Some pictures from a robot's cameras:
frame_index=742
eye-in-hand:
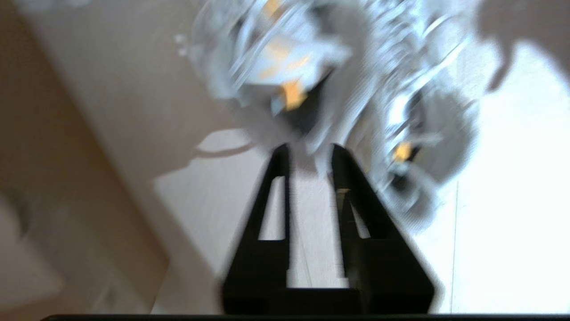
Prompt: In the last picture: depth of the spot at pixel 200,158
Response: I'd say 31.5 cm.

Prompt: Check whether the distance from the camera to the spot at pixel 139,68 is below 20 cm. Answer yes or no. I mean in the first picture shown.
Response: no

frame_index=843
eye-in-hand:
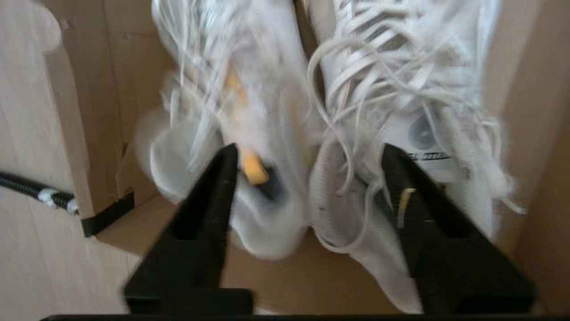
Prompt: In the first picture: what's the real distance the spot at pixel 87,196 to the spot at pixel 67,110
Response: 8.3 cm or so.

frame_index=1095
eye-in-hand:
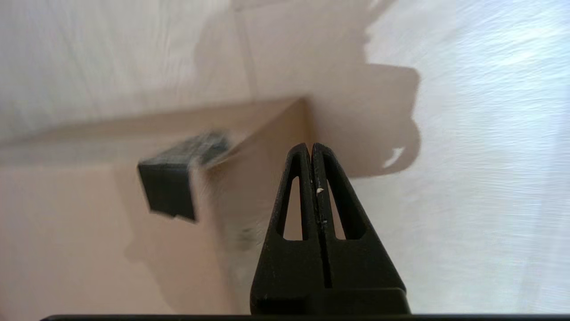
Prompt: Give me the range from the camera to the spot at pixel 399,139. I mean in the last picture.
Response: I'd say 25.0 cm.

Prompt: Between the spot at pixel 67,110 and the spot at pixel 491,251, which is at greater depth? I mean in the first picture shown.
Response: The spot at pixel 491,251 is more distant.

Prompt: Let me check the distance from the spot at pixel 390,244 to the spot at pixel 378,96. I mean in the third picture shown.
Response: Somewhere around 14.9 cm.

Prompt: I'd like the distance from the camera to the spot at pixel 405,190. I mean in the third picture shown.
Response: I'd say 26.6 cm.

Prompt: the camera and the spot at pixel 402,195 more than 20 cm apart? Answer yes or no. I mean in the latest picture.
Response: yes

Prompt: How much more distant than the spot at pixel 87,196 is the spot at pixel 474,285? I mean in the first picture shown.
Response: Depth difference is 16.2 cm.

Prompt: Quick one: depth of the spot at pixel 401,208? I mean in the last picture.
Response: It's 27.2 cm away.

